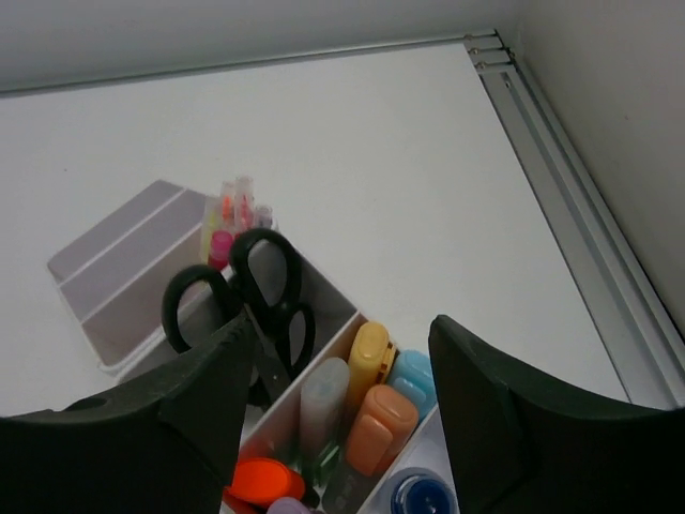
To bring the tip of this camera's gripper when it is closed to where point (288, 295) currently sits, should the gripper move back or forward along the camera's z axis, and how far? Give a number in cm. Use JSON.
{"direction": "forward", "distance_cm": 4.5}

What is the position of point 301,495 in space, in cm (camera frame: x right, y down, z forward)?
(-1.9, 9.6, 17.0)

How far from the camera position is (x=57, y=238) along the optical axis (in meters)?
0.363

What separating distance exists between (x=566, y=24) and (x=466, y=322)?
34.6 cm

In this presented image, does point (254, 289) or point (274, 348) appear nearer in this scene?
point (254, 289)

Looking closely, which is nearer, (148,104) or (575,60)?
(575,60)

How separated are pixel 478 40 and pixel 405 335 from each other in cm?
40.1

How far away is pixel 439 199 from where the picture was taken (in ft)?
1.188

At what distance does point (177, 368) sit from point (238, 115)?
389mm

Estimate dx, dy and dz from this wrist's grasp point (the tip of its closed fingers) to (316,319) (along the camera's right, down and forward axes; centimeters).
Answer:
(-1.4, 0.8, 7.2)

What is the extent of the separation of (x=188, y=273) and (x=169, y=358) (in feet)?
0.127

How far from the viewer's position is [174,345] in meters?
0.163

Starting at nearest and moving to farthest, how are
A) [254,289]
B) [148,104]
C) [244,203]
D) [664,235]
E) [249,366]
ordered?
[249,366]
[254,289]
[244,203]
[664,235]
[148,104]

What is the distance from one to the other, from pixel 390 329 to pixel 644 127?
27.3 centimetres

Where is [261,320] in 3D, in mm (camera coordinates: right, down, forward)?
(-39, 27, 189)

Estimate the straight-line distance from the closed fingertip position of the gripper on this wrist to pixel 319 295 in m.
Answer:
0.053

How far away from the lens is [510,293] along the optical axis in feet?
1.023

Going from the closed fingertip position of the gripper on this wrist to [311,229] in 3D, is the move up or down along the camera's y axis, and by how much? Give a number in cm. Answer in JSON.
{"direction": "up", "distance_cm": 4.8}

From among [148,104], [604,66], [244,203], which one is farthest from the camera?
[148,104]

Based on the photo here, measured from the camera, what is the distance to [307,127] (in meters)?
0.419

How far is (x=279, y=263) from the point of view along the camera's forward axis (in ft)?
0.612

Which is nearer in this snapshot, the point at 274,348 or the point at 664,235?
the point at 274,348

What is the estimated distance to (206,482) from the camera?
9.4 centimetres

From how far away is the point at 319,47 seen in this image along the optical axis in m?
0.524

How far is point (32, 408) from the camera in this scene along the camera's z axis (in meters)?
0.286

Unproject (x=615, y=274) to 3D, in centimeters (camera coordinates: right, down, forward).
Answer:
(21.1, 1.2, 32.8)

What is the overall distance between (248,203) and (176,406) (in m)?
0.133
